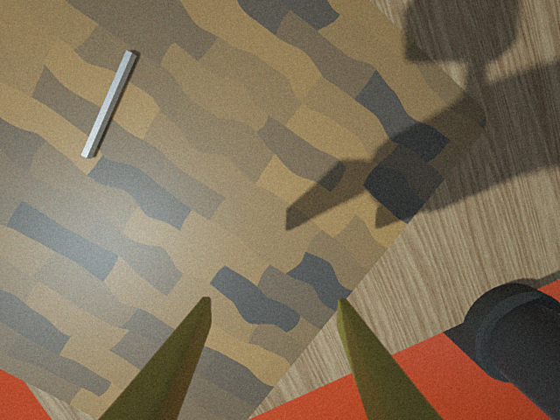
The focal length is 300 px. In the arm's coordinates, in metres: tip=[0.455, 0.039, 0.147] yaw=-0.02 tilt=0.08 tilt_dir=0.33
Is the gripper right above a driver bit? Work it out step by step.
Driver bit: at (108, 104)
Going straight down, the gripper lands at: (267, 252)
Error right in the image ~ -0.114 m
Error up in the image ~ 0.115 m
Image right, in the arm's axes = (cos(yaw), sin(yaw)) = (cos(-0.02), sin(-0.02)) = (1.000, -0.020)
Image up, in the arm's axes = (-sin(yaw), cos(yaw)) = (0.020, 1.000)
Move = error right * image right + error up * image up = -0.114 * (1.000, -0.020) + 0.115 * (0.020, 1.000) = (-0.112, 0.117) m
New position = tip + move = (0.455, 0.039) + (-0.112, 0.117) = (0.343, 0.156) m
Length of the move = sqrt((-0.112)**2 + 0.117**2) = 0.162 m
Lined up (within 0.02 m)? 0.162 >= 0.02, so no
